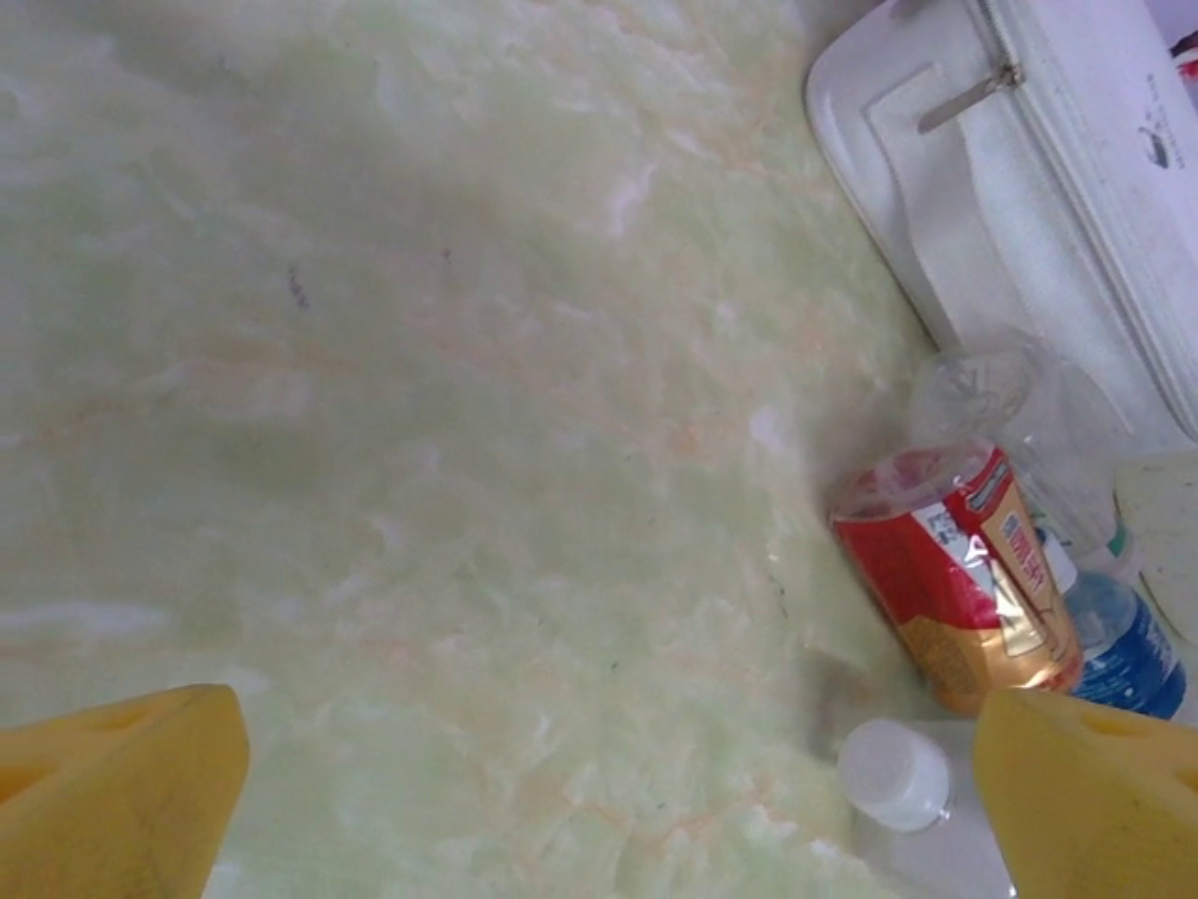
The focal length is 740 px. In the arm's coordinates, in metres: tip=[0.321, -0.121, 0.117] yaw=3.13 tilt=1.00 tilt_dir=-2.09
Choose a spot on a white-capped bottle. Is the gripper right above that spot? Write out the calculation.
White-capped bottle: pixel (921, 828)
Going straight down, the gripper lands at: (348, 680)
Error right in the image ≈ 0.172 m
Error up in the image ≈ -0.041 m
Image right, in the arm's axes = (cos(yaw), sin(yaw)) = (cos(3.13), sin(3.13)) = (-1.000, 0.012)
Image up, in the arm's axes = (-sin(yaw), cos(yaw)) = (-0.012, -1.000)
Move = error right · image right + error up · image up = 0.172 · (-1.000, 0.012) + (-0.041) · (-0.012, -1.000) = (-0.172, 0.043) m
New position = tip + move = (0.321, -0.121) + (-0.172, 0.043) = (0.149, -0.078) m
Length of the move = √((-0.172)² + 0.043²) = 0.177 m
Lined up (within 0.02 m)? 0.177 ≥ 0.02, so no
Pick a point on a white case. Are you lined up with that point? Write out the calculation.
White case: pixel (1008, 141)
Going straight down, the gripper lands at: (348, 680)
Error right in the image ≈ 0.211 m
Error up in the image ≈ 0.209 m
Image right, in the arm's axes = (cos(yaw), sin(yaw)) = (cos(3.13), sin(3.13)) = (-1.000, 0.012)
Image up, in the arm's axes = (-sin(yaw), cos(yaw)) = (-0.012, -1.000)
Move = error right · image right + error up · image up = 0.211 · (-1.000, 0.012) + 0.209 · (-0.012, -1.000) = (-0.214, -0.206) m
New position = tip + move = (0.321, -0.121) + (-0.214, -0.206) = (0.107, -0.327) m
Length of the move = √((-0.214)² + (-0.206)²) = 0.297 m
Lined up (within 0.02 m)? 0.297 ≥ 0.02, so no
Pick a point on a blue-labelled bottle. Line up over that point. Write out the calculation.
Blue-labelled bottle: pixel (1133, 673)
Going straight down, the gripper lands at: (348, 680)
Error right in the image ≈ 0.294 m
Error up in the image ≈ 0.008 m
Image right, in the arm's axes = (cos(yaw), sin(yaw)) = (cos(3.13), sin(3.13)) = (-1.000, 0.012)
Image up, in the arm's axes = (-sin(yaw), cos(yaw)) = (-0.012, -1.000)
Move = error right · image right + error up · image up = 0.294 · (-1.000, 0.012) + 0.008 · (-0.012, -1.000) = (-0.294, -0.004) m
New position = tip + move = (0.321, -0.121) + (-0.294, -0.004) = (0.027, -0.125) m
Length of the move = √((-0.294)² + (-0.004)²) = 0.294 m
Lined up before moving (within 0.02 m)? 0.294 ≥ 0.02, so no
